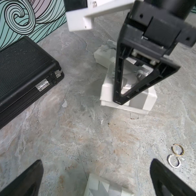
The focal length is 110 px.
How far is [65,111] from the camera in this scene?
28.8cm

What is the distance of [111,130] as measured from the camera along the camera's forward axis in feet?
0.819

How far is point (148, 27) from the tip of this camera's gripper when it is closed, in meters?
0.118

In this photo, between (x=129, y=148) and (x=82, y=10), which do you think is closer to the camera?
(x=82, y=10)

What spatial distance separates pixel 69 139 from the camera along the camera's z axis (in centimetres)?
25.1

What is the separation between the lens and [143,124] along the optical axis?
0.248 m

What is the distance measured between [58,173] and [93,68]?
0.276m

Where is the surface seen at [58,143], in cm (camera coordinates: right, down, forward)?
(-9.1, 9.9, 24.9)

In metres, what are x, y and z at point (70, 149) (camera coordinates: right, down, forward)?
(-0.061, 0.107, 0.240)

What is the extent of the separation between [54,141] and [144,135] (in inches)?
8.05

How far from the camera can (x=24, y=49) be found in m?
0.339

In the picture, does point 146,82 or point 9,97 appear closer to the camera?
point 146,82

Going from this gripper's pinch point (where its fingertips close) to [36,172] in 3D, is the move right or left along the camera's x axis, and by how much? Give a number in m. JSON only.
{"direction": "left", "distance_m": 0.045}

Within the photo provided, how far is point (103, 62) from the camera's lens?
1.109ft

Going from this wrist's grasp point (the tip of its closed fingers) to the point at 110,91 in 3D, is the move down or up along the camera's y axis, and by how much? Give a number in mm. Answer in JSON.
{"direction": "up", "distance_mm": 60}

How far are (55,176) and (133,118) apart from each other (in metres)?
0.204

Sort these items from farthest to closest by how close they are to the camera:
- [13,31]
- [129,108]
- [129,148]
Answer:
[13,31] → [129,148] → [129,108]

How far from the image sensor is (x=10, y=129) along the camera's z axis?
0.925 ft

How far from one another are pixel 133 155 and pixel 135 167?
2.0cm

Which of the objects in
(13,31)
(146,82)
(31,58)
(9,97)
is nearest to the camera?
(146,82)

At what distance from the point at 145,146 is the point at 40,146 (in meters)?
0.233

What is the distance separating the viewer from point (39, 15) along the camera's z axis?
1.529ft

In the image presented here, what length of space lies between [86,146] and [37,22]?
20.56 inches

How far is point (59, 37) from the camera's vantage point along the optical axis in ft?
1.523

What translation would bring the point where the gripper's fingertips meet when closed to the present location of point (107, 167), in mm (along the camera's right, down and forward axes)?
(20, 77, 121)

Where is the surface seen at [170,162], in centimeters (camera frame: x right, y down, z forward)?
(13.7, 11.4, 20.8)

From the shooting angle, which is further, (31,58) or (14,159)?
(31,58)
